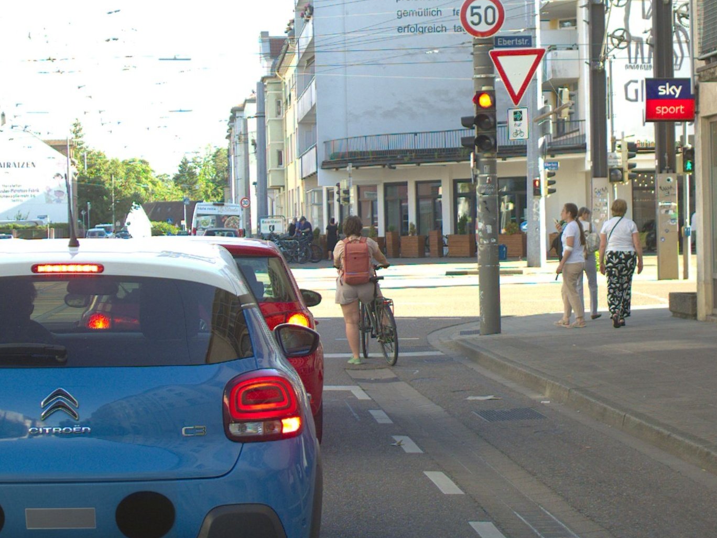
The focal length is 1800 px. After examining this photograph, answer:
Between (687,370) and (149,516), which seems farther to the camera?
(687,370)

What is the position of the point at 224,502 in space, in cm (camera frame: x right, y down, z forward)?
(-42, 72, 560)

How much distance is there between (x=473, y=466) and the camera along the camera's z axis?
38.8ft

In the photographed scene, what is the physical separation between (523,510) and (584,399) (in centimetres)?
510

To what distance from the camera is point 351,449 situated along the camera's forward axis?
1255 cm

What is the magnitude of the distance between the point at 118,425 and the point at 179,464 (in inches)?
9.0

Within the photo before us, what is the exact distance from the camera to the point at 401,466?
1182cm

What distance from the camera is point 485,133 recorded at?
244ft

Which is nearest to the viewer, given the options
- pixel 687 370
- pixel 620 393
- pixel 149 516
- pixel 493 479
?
pixel 149 516

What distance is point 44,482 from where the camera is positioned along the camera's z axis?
5524mm

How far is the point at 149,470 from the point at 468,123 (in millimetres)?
69146

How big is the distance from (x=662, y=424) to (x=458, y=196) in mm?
58139

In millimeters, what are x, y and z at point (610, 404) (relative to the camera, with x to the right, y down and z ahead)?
(1972, 1052, 14123)

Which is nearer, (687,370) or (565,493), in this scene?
(565,493)

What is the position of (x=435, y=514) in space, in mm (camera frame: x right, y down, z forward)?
(410, 1304, 9647)

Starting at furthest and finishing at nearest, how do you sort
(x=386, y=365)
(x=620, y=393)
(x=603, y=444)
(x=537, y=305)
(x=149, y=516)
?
(x=537, y=305), (x=386, y=365), (x=620, y=393), (x=603, y=444), (x=149, y=516)

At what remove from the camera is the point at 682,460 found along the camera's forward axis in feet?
38.3

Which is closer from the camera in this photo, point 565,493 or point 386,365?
point 565,493

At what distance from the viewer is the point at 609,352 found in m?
18.8

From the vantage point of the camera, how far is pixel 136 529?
5565mm

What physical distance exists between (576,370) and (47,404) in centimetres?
1189

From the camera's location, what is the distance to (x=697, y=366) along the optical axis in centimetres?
1680

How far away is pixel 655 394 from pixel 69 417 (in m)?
9.73
